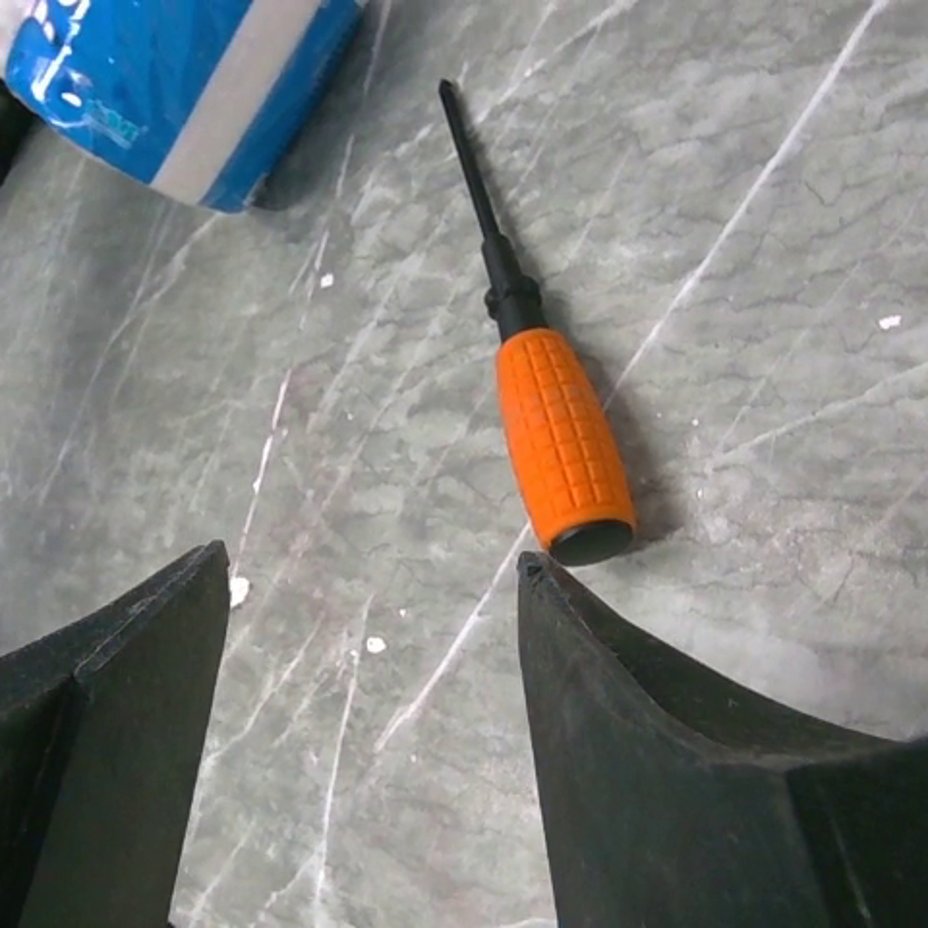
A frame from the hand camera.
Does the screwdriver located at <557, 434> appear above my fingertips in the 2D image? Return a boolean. True.
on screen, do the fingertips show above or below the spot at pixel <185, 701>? The fingertips appear above the spot at pixel <185, 701> in the image.
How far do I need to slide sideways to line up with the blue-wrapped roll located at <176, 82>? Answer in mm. That's 74 mm to the left.
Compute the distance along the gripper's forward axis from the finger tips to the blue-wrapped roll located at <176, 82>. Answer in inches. I'd say 8.2 in.
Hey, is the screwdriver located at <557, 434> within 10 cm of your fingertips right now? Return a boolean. True
